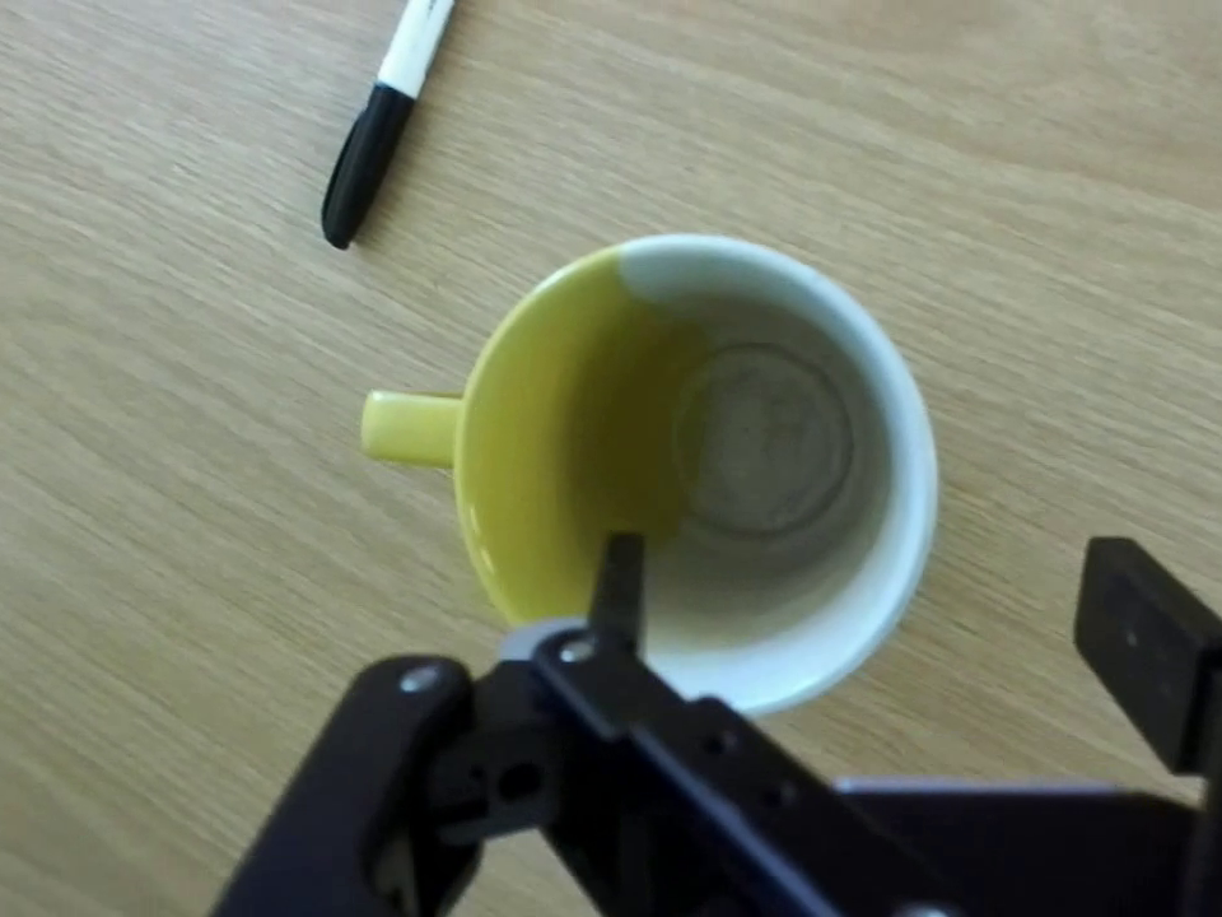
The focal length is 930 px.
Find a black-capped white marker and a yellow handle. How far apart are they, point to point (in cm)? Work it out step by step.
Black-capped white marker: at (378, 125), depth ≈ 29.3 cm
Yellow handle: at (407, 422), depth ≈ 21.8 cm
Difference in the image plane ≈ 10.2 cm
Depth difference = 29.3 - 21.8 = 7.5 cm
Distance = sqrt(difference in the image plane^2 + depth difference^2) = sqrt(10.2^2 + 7.5^2) = 12.7 cm
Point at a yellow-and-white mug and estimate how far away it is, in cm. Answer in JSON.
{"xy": [690, 409], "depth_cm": 28.5}
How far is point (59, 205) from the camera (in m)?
0.335
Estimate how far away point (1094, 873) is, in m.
0.085
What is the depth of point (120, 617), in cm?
35.2
